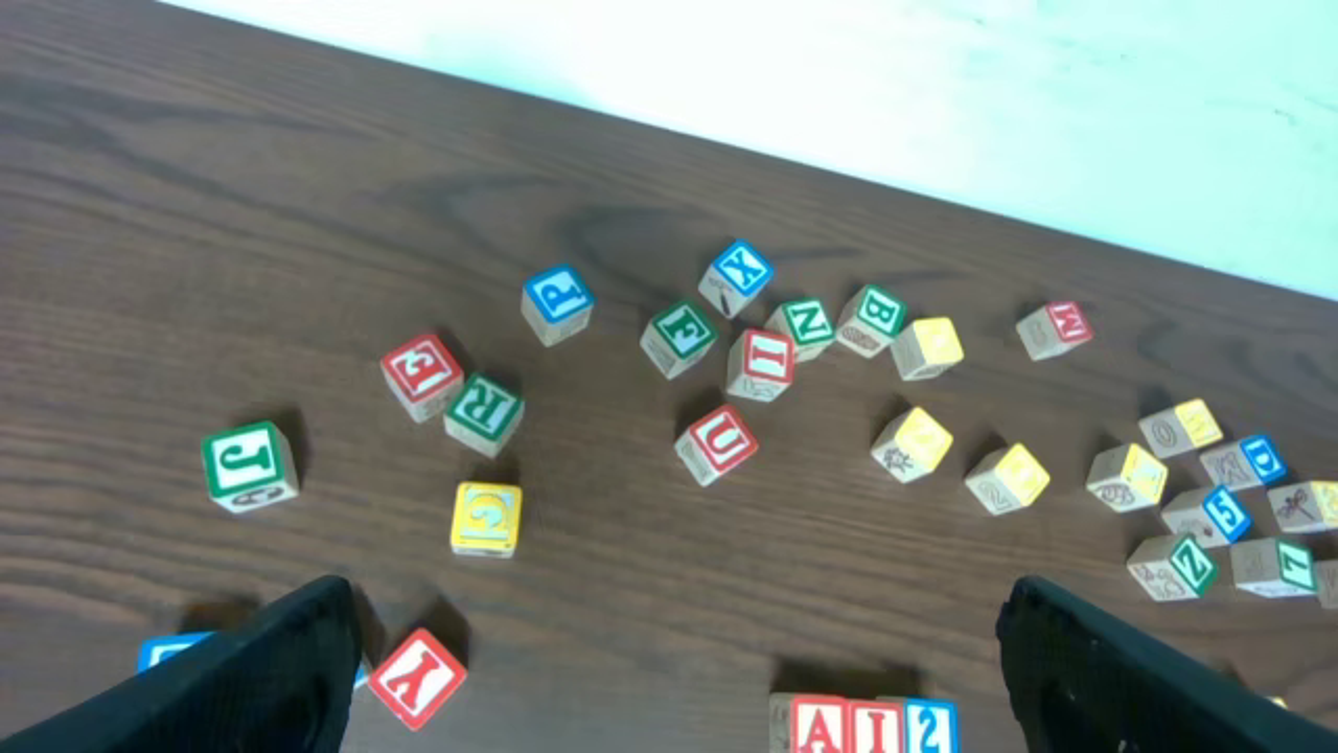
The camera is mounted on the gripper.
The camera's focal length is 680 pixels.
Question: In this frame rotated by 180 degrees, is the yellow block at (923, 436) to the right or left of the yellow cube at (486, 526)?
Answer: Left

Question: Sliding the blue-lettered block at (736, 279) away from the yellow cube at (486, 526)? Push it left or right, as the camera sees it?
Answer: Right

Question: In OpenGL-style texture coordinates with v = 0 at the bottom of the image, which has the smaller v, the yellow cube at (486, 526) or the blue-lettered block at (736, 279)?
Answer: The yellow cube

